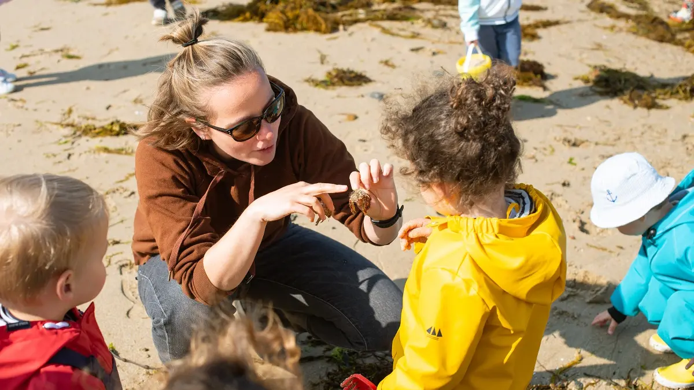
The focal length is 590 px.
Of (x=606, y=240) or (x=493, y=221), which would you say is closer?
(x=493, y=221)

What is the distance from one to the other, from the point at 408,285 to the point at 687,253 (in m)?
1.27

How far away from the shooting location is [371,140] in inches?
190

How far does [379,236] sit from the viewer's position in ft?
8.42

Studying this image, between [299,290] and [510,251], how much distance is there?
1.27 meters

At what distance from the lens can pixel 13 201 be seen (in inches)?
60.1

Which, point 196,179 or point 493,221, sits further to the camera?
point 196,179

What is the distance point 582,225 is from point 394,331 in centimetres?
182

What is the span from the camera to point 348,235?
12.7 feet

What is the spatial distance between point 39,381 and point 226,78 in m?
1.21

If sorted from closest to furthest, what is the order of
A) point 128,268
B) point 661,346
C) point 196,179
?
point 196,179, point 661,346, point 128,268

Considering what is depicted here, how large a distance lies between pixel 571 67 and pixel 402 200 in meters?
3.19

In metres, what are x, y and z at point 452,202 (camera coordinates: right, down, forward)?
(0.36, 0.03, 2.04)

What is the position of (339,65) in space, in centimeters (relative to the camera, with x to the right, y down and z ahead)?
(-8, -134, 610)

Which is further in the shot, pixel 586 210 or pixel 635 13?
pixel 635 13

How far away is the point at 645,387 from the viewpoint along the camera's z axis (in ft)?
9.27

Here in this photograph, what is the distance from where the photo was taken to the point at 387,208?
7.87ft

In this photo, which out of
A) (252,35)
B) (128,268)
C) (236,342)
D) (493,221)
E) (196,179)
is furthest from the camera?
(252,35)

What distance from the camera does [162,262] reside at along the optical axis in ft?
8.65

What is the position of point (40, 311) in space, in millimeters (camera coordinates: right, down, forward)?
(-869, 331, 1678)

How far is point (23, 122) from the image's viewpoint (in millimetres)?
5129

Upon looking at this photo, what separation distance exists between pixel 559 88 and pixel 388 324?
13.1 ft

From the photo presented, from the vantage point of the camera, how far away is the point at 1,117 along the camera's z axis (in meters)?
5.23
